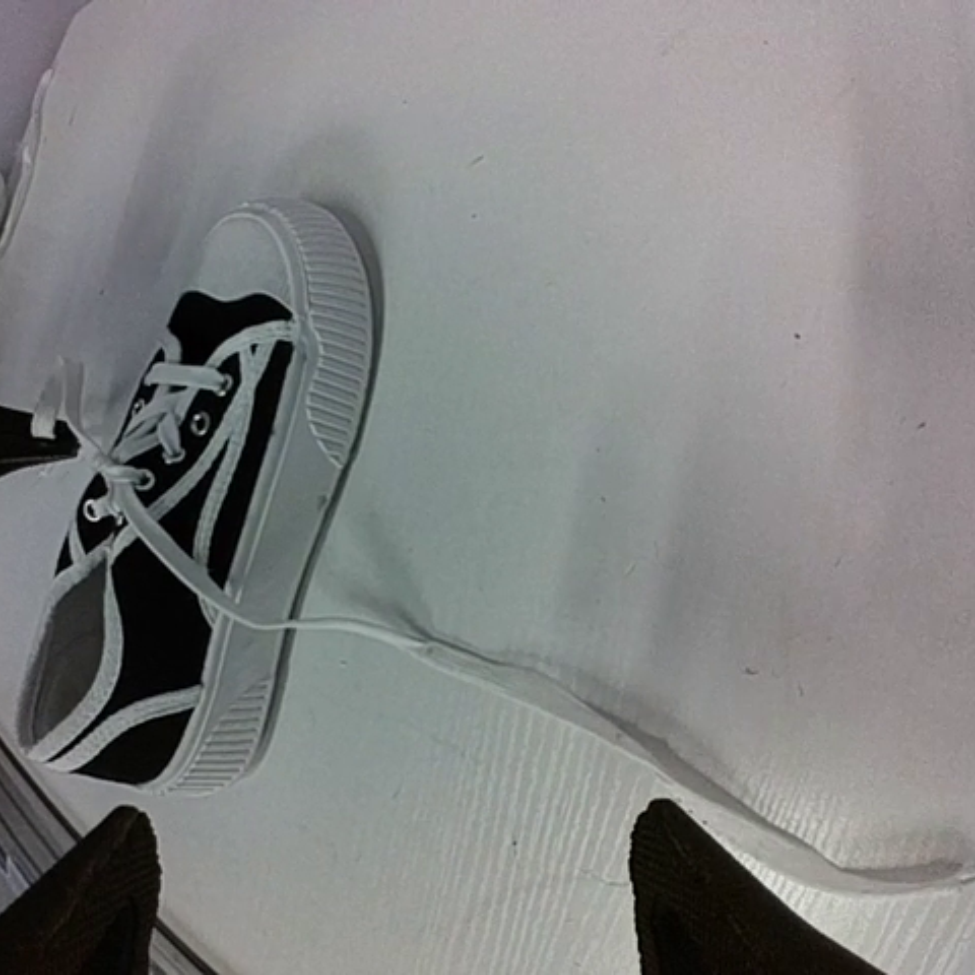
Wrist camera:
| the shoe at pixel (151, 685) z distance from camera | 22.4 cm |
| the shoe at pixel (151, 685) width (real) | 8.2 cm |
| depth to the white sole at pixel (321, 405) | 24.0 cm |
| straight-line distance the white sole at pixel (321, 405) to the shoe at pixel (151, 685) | 11.4 cm |
